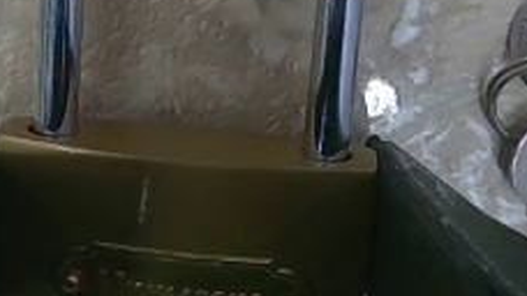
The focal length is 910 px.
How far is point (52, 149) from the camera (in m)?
0.13
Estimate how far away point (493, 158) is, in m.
0.16
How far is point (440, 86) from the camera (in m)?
0.15
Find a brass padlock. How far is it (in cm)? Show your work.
Pixel: (186, 264)
Edge pixels: (43, 42), (357, 44)
Apparent size = sqrt((357 - 43)**2 + (44 - 42)**2) = 314 px
Physical size ~ 4.6 cm
Depth = focal length * physical size / apparent size = 910 * 4.6 / 314 = 13.3 cm
